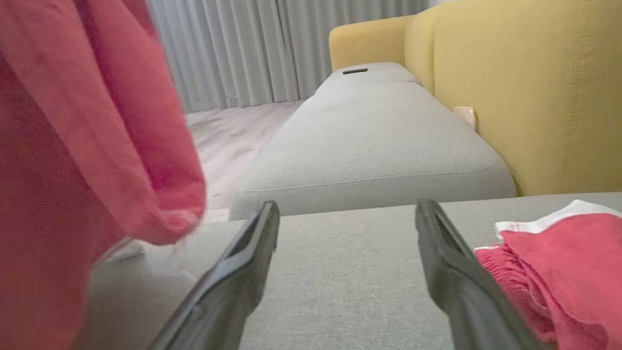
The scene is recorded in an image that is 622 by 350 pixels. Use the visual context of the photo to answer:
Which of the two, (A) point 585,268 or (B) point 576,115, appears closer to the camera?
(A) point 585,268

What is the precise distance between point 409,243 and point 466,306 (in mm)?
274

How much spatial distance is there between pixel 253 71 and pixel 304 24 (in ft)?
2.456

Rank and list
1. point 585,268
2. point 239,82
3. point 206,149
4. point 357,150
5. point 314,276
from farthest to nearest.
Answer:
point 239,82
point 206,149
point 357,150
point 314,276
point 585,268

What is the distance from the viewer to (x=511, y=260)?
8.70 inches

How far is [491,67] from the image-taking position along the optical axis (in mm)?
742

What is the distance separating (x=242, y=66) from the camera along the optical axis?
3.838 m

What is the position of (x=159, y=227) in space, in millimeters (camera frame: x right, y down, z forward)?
(-72, 25, 168)

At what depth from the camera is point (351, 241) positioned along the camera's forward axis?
0.353 m

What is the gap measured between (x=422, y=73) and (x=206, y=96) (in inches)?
116.45

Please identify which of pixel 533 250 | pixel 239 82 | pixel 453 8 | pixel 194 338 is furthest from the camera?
pixel 239 82

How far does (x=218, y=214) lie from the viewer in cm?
137.8

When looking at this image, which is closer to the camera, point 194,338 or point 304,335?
point 194,338

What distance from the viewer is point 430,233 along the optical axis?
0.287 feet

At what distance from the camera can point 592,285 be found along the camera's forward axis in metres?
0.191

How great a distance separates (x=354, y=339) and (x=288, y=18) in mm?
3804

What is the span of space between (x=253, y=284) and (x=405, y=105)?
1.005m

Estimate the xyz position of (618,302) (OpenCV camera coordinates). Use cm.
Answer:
(18.1, 7.5, 17.7)

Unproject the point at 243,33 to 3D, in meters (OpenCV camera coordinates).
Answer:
(-0.709, -1.506, 3.711)

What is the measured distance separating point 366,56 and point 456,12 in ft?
5.749

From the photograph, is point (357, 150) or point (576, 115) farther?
point (357, 150)

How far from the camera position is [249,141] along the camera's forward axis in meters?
2.418

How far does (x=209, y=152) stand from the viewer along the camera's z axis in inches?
90.23
